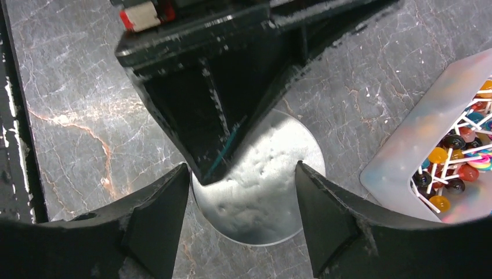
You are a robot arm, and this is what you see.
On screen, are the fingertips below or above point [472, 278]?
above
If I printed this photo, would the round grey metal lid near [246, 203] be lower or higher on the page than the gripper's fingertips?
lower
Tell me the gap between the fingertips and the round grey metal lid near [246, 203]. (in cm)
2.0
